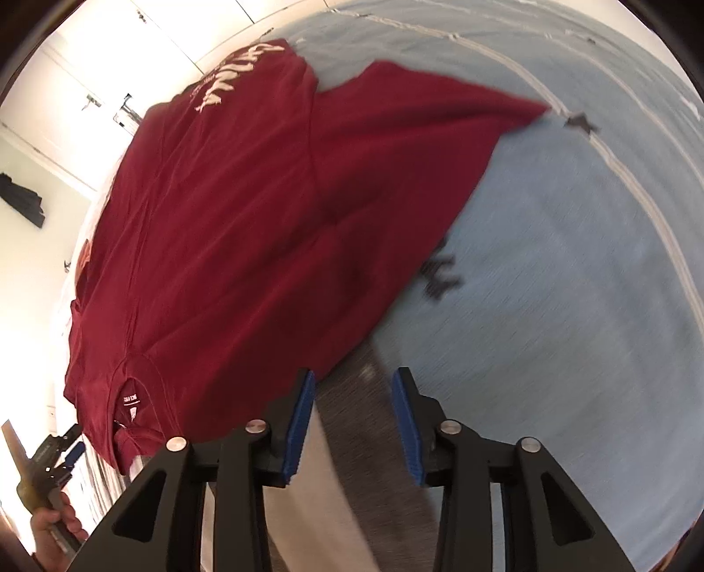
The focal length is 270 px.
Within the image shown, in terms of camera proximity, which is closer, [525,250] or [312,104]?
[525,250]

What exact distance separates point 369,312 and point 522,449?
0.09 metres

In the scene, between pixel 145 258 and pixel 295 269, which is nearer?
pixel 295 269

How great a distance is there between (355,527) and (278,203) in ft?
0.68

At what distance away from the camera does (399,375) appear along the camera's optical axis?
0.10 meters

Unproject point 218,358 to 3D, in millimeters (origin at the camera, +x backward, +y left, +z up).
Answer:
(-159, 86, -33)

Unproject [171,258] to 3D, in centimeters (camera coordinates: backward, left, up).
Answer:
(-21.5, 17.1, 4.6)

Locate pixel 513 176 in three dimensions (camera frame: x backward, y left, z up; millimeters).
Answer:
(-129, -96, 78)

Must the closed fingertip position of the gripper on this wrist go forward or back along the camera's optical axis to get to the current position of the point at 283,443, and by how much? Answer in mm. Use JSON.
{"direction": "back", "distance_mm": 58}

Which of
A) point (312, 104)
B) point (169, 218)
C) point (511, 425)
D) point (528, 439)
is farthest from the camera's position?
point (169, 218)

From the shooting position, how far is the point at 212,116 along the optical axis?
0.30m

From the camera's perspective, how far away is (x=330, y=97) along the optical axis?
20.8 centimetres

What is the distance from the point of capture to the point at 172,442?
0.208 ft

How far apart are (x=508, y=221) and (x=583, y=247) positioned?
0.05 metres

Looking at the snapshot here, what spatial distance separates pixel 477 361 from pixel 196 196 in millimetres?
283

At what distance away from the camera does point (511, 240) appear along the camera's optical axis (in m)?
0.12

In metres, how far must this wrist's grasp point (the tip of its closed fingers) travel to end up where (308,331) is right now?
0.04

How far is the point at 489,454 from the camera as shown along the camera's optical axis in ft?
0.22

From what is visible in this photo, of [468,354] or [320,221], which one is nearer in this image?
[468,354]

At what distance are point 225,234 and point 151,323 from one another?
110 millimetres

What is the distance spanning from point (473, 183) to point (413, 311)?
3.31 inches

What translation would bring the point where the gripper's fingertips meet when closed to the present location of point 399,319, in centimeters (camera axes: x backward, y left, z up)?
(-0.1, -2.1, 3.0)

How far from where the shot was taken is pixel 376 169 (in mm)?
157

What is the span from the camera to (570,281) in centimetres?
10.4

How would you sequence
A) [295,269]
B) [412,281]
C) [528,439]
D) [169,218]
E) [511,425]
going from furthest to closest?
[169,218]
[295,269]
[412,281]
[511,425]
[528,439]

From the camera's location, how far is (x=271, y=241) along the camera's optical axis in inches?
6.69

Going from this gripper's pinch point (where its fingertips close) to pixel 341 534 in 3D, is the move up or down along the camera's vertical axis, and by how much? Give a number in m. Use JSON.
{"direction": "down", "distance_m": 0.084}
